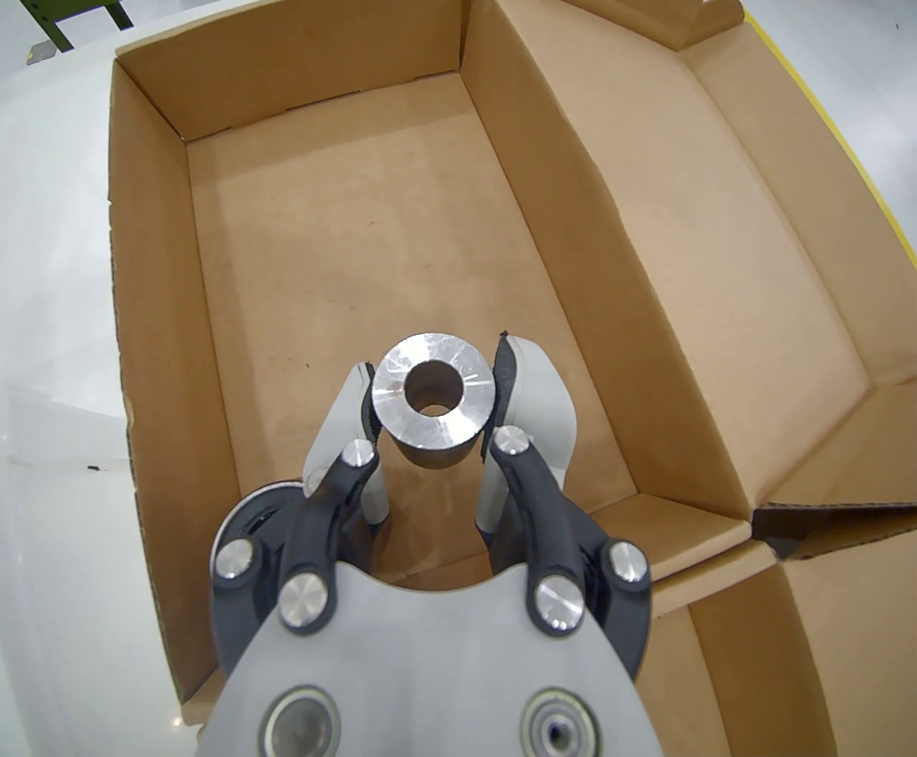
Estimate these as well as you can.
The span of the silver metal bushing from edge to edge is 37 millimeters.
